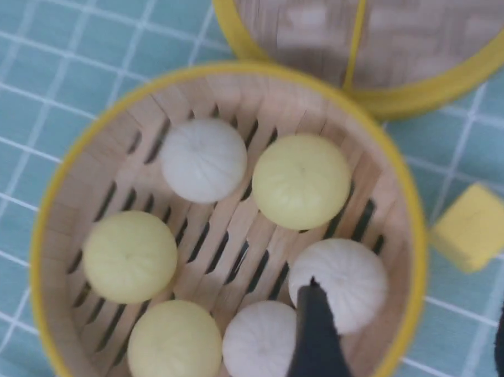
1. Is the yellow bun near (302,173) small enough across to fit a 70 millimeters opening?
Yes
